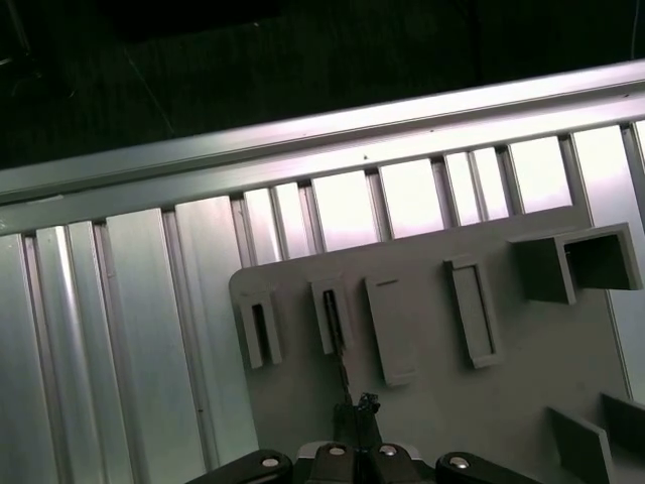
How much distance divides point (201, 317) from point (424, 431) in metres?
0.139

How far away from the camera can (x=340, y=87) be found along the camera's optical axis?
101.9 centimetres

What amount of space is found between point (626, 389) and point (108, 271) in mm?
300

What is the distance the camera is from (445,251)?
22.3 cm

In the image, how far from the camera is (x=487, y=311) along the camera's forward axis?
0.693 ft

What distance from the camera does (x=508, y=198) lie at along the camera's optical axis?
234mm

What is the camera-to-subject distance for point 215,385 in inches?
8.66

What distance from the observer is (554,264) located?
19.2 cm

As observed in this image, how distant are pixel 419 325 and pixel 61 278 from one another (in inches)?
7.88

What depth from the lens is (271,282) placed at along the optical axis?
0.218m

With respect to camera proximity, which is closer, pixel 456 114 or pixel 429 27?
pixel 456 114

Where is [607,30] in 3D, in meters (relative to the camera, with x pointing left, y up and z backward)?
(-0.764, 0.578, -1.060)

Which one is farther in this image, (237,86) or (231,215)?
(237,86)

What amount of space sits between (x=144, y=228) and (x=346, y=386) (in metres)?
0.141

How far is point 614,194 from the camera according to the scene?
0.772ft

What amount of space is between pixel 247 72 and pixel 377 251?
3.070ft

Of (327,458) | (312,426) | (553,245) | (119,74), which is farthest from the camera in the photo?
(119,74)

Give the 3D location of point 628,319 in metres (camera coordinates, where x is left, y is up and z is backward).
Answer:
(-0.179, -0.043, -0.231)

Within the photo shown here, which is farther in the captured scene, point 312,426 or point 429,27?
point 429,27

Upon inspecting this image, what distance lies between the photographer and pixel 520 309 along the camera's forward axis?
224mm

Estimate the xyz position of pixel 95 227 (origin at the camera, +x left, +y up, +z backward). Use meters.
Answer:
(0.129, 0.011, -0.224)

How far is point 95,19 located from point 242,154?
107.8 cm

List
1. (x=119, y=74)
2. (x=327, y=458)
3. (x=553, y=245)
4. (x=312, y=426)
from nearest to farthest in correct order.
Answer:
(x=327, y=458)
(x=553, y=245)
(x=312, y=426)
(x=119, y=74)
